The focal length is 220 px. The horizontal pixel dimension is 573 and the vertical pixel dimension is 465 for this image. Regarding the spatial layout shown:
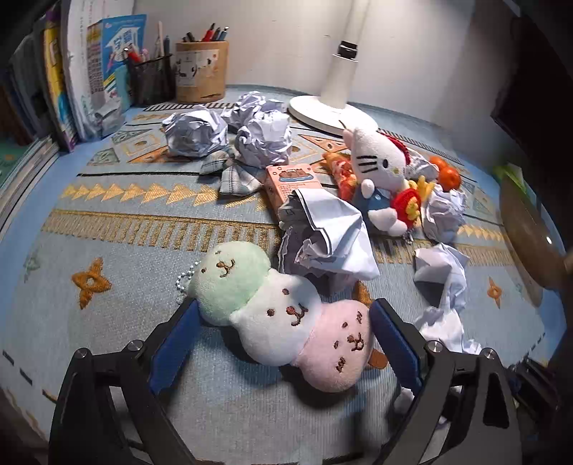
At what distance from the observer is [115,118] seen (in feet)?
0.754

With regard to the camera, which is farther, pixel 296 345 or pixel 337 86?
pixel 337 86

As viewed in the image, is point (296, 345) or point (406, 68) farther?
point (406, 68)

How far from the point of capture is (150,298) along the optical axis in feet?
0.402

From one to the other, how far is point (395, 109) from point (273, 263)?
0.479 meters

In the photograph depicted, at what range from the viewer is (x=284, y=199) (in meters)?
0.164

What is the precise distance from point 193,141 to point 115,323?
179 mm

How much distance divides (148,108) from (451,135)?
719 mm

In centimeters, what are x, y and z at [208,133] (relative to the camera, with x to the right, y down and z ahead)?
(-7.7, -10.7, 19.6)

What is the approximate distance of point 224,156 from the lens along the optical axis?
199 mm

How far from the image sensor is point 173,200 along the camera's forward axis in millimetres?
175

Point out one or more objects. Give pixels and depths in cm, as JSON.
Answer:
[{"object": "patterned counter", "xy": [125, 233], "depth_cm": 14.7}, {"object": "three-ball plush toy", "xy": [282, 315], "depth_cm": 9.8}]

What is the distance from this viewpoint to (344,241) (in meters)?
0.109

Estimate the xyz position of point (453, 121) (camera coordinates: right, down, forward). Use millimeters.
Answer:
(443, -307, 386)

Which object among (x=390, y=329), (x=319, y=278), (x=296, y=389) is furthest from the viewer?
(x=319, y=278)

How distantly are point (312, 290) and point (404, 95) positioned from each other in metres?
0.507

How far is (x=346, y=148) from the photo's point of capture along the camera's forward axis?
27.8cm

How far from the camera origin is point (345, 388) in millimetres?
87
